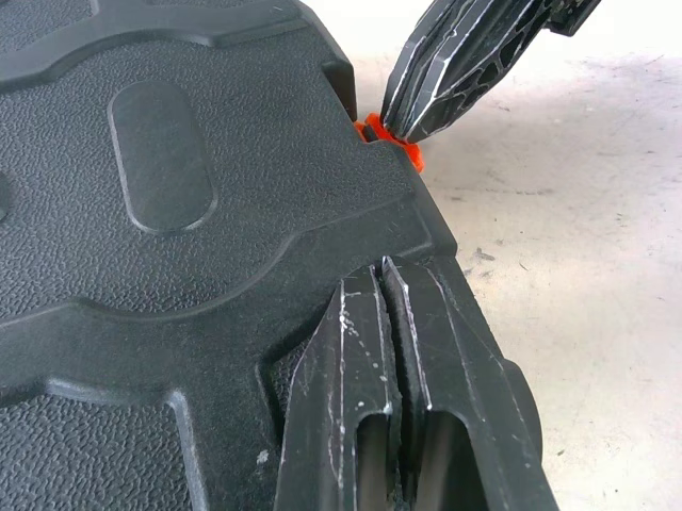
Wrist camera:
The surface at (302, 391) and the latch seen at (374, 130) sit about 4.1 in from each other.
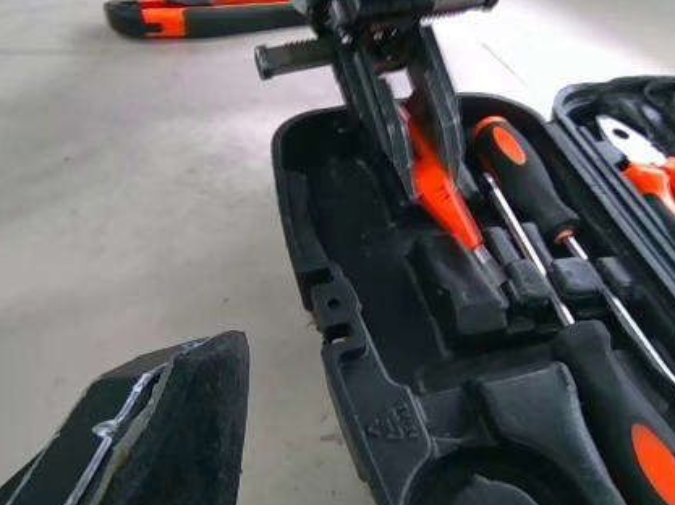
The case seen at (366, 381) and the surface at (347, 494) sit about 1.5 in from each other.
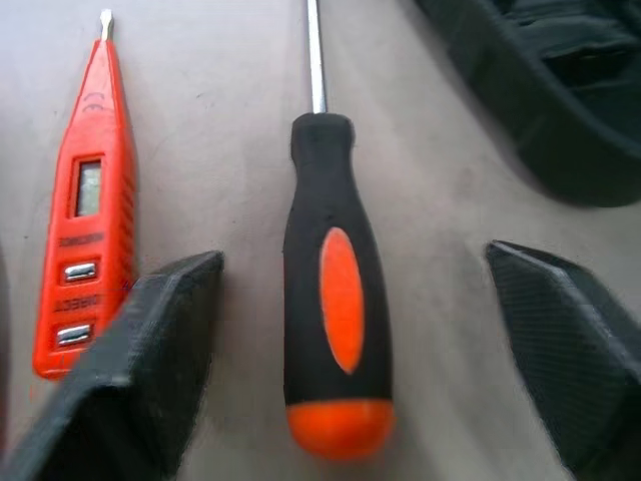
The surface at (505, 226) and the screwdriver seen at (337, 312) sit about 2.3 in from each other.
